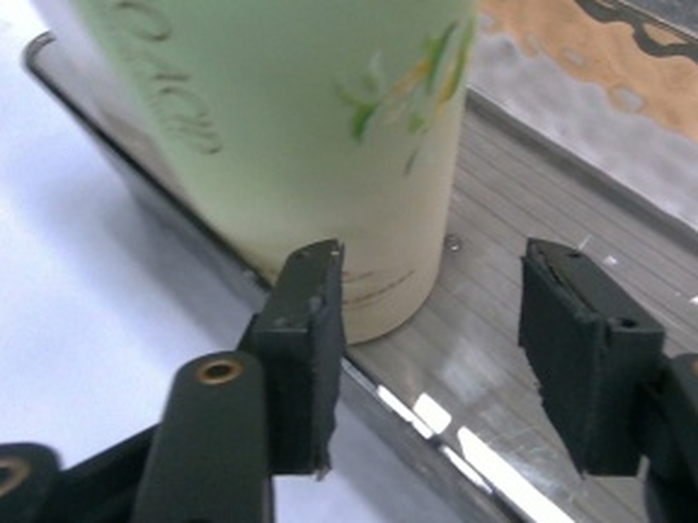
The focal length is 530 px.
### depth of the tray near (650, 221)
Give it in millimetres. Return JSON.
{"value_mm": 211}

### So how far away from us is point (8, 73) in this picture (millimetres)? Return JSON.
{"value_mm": 290}

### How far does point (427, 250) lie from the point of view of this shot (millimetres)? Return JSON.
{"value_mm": 161}

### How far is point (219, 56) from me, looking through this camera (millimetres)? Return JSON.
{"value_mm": 81}

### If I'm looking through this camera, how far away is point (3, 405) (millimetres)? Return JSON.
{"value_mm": 204}

